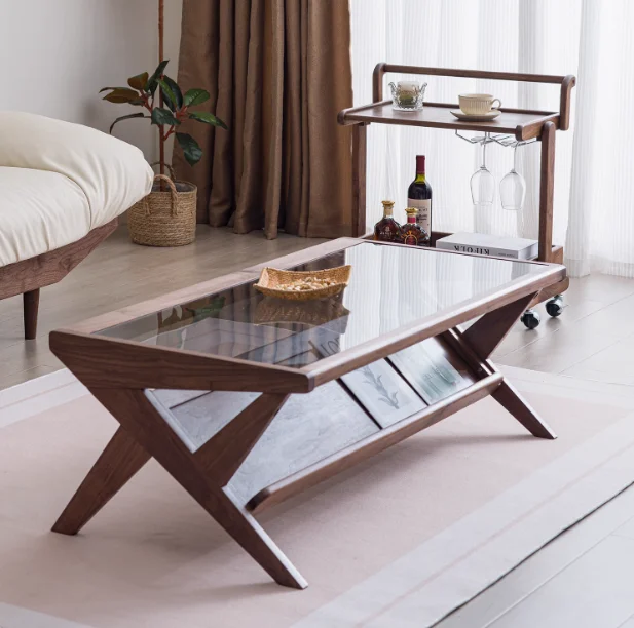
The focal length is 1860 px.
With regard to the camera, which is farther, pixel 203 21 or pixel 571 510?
pixel 203 21

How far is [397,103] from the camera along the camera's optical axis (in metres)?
5.79

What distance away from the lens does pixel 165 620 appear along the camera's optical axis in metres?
3.09

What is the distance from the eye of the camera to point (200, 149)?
299 inches

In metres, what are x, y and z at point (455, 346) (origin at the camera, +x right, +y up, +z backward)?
(0.33, -0.08, -4.37)

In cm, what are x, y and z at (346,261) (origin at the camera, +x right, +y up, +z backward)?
(7, 12, -431)

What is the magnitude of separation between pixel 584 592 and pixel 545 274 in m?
1.06

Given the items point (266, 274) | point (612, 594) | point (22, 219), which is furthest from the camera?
point (22, 219)

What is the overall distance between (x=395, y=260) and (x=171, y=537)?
3.50 feet

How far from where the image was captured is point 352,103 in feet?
24.5

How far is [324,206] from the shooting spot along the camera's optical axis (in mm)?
7626

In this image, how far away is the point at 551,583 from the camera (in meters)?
3.29

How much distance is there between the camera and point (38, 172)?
5419 millimetres

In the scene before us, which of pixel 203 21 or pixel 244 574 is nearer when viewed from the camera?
pixel 244 574

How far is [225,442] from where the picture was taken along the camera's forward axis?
127 inches

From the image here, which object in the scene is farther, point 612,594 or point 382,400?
point 382,400

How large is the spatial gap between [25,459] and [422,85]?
2144 millimetres

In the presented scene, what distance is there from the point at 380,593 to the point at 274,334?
0.52m

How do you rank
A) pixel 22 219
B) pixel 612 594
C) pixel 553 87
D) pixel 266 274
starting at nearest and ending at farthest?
pixel 612 594 < pixel 266 274 < pixel 22 219 < pixel 553 87

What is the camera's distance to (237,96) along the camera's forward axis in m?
7.78

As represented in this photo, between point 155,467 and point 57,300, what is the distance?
2.18 metres

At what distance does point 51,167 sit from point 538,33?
2104 mm

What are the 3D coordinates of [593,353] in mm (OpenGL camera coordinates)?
(796, -114, -5366)
